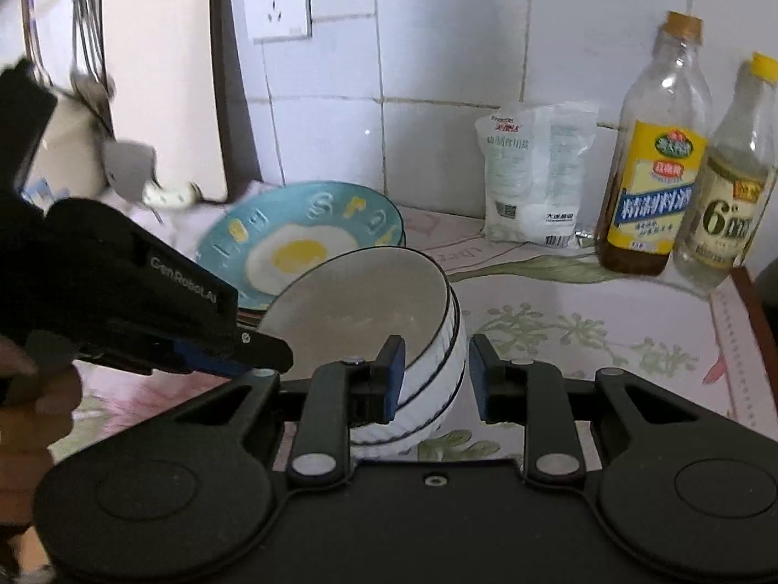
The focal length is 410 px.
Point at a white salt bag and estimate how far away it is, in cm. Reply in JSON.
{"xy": [533, 174], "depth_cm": 38.5}
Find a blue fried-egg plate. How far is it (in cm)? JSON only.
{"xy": [299, 240], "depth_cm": 40.0}
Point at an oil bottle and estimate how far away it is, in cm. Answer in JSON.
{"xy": [657, 163], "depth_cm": 32.0}
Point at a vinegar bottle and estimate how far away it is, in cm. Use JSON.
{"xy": [729, 190], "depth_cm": 31.2}
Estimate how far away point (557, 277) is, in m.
0.390
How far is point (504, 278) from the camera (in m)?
0.386
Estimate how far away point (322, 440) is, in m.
0.063
